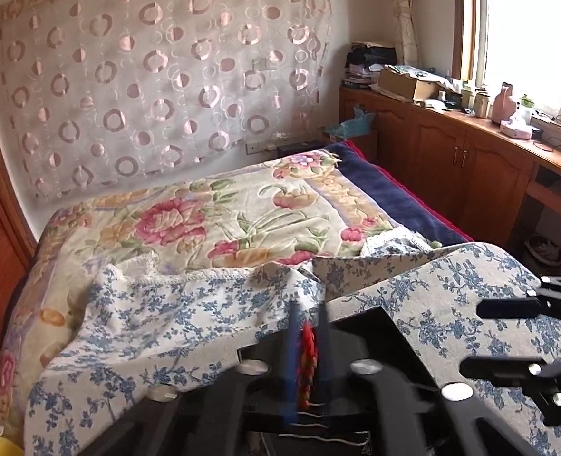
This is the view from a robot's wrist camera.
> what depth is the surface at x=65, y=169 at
1.54 metres
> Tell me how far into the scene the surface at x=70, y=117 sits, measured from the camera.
1.40 metres
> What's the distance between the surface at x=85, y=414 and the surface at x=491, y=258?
0.55 metres
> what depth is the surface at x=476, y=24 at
1.21 metres
